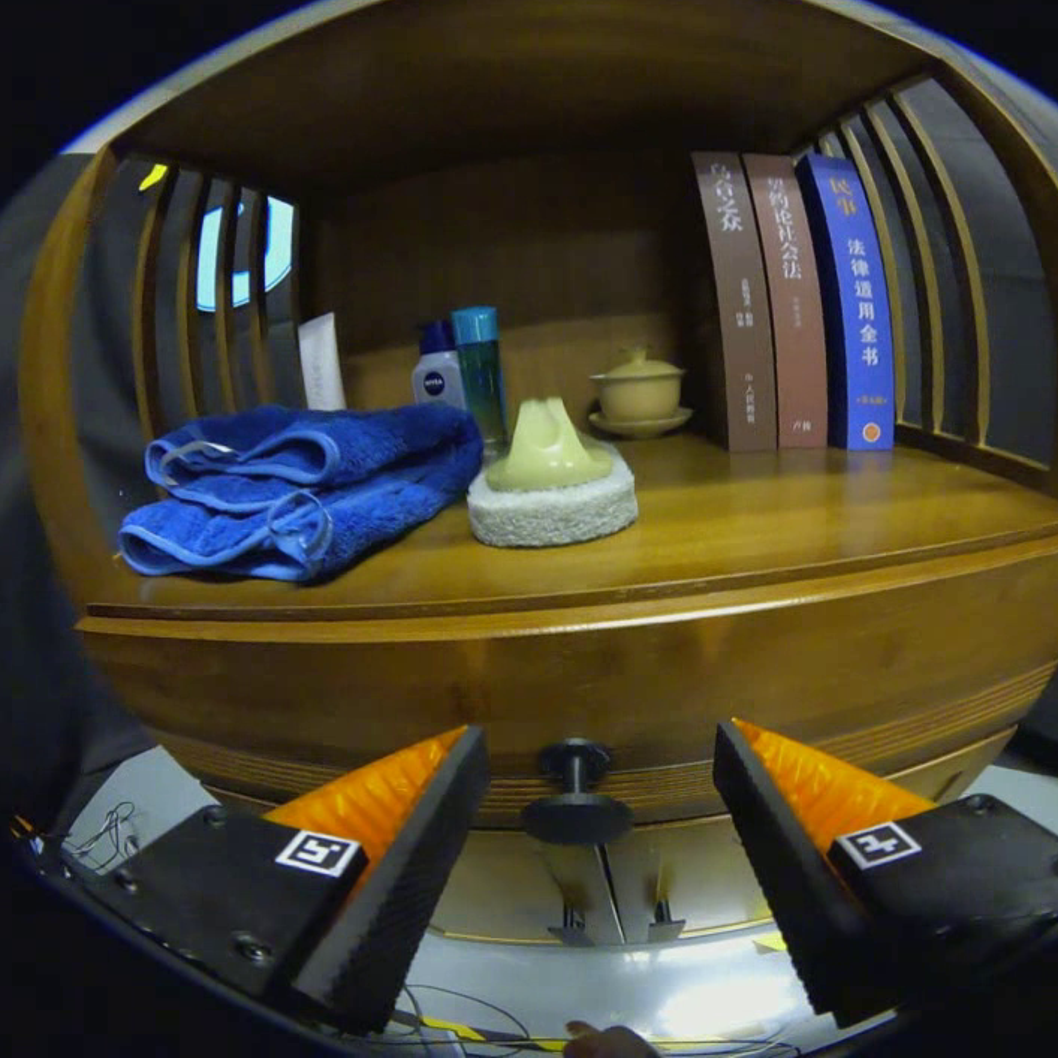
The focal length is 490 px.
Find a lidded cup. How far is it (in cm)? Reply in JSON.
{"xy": [639, 388], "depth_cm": 36.3}
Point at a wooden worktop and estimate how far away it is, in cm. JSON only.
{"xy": [826, 534], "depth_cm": 17.0}
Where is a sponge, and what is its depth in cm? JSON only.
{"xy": [552, 508], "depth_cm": 18.2}
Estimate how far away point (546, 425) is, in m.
0.20
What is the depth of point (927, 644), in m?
0.14
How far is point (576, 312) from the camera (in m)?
0.42
